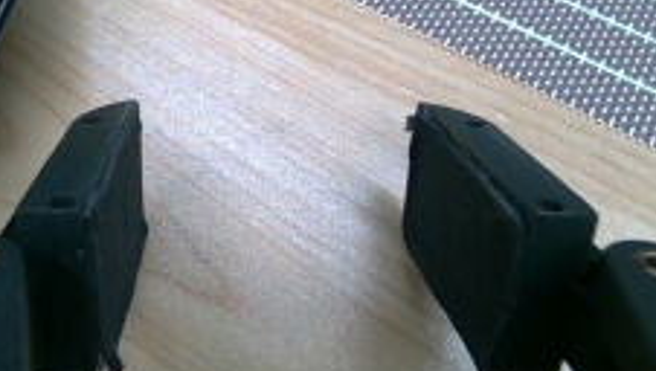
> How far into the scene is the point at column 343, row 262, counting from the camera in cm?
Around 10.8 cm.
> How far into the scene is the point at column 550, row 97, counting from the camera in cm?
Around 12.9 cm.
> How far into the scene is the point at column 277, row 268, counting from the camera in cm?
Around 10.6 cm.
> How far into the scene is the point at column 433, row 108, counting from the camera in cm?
Around 9.6 cm.
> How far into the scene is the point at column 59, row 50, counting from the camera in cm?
Around 11.8 cm.
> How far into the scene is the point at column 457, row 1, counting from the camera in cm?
Around 13.6 cm.
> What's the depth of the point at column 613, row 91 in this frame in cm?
Around 13.1 cm.
